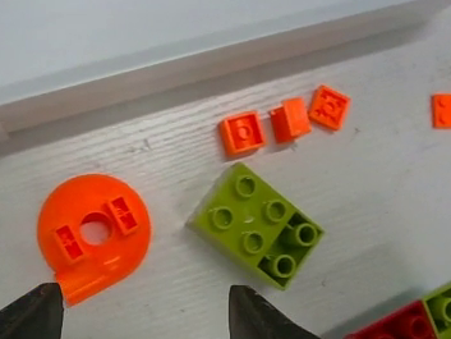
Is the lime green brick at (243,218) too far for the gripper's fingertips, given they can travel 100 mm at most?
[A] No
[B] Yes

[A] No

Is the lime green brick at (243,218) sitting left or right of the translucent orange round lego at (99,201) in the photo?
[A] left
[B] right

[B] right

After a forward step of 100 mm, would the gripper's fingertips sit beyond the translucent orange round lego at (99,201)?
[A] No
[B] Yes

[B] Yes

